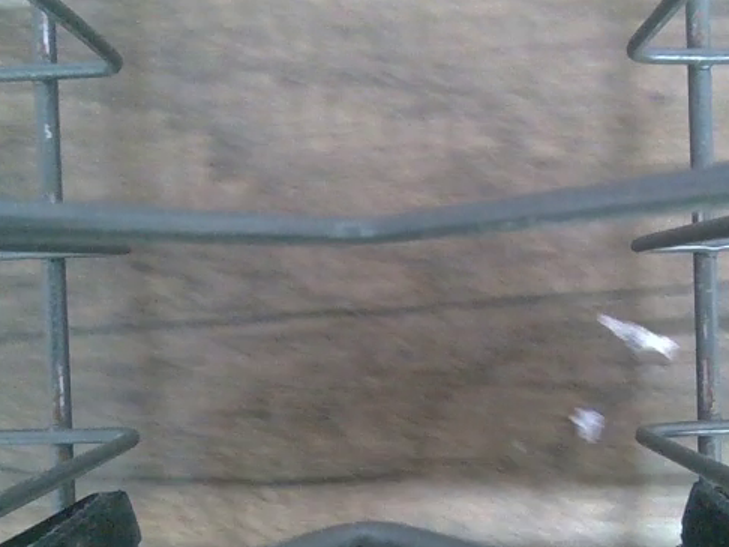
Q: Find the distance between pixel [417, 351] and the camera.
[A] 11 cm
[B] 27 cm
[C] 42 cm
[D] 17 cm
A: A
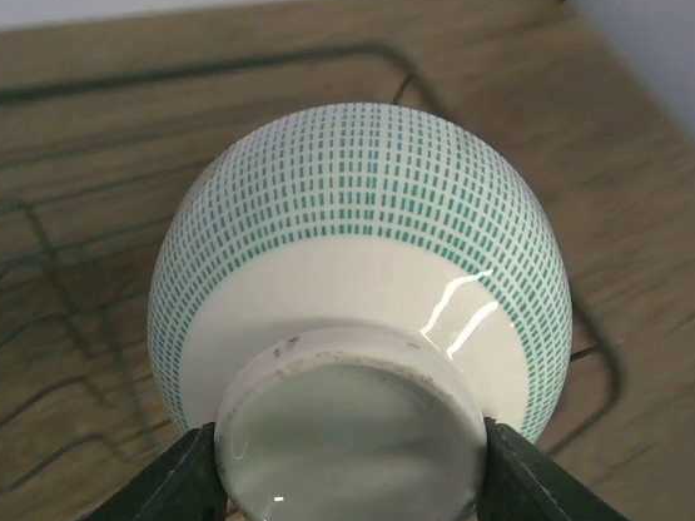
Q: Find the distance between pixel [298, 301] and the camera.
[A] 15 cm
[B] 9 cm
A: B
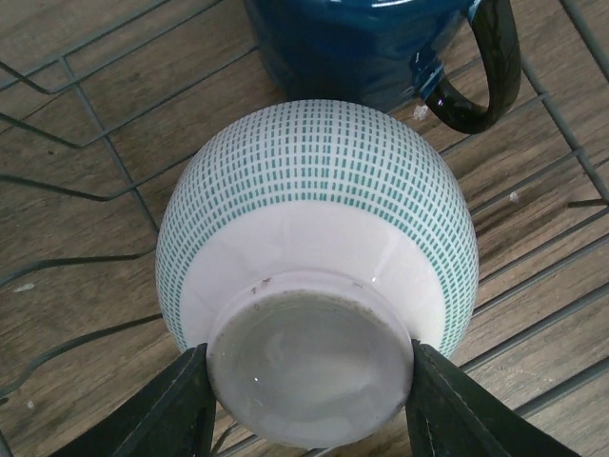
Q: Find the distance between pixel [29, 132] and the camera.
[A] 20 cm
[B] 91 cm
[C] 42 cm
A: A
